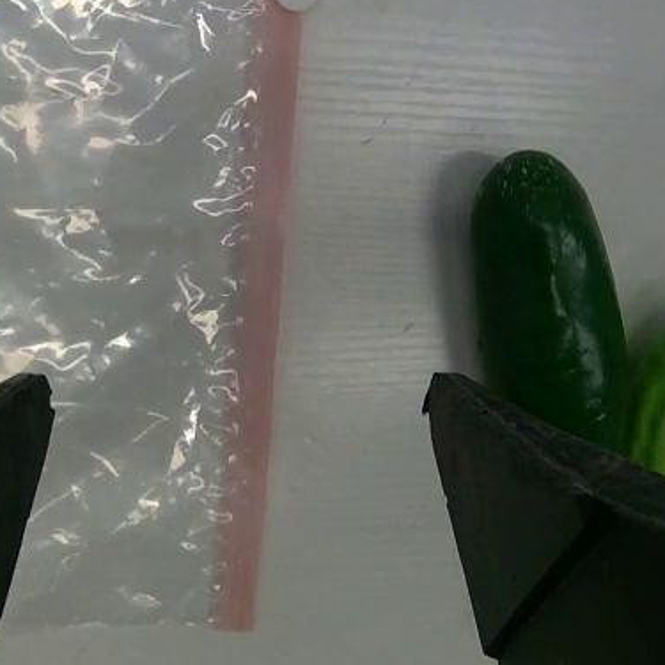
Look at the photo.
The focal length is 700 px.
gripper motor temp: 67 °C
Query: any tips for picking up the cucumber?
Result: Grip it across its narrow middle with gentle, steady force so it doesn't bruise or slip.
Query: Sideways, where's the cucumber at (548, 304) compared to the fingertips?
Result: 100 mm right
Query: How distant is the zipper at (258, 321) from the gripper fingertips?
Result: about 110 mm
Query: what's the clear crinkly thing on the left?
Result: It's a clear plastic bag, with a reddish strip along one edge.
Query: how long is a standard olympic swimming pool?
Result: An Olympic swimming pool is 50 metres long.
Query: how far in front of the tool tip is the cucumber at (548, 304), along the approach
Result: about 65 mm
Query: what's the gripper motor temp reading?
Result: The gripper motor is at 67 °C.
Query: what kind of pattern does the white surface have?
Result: faint wood-grain streaks
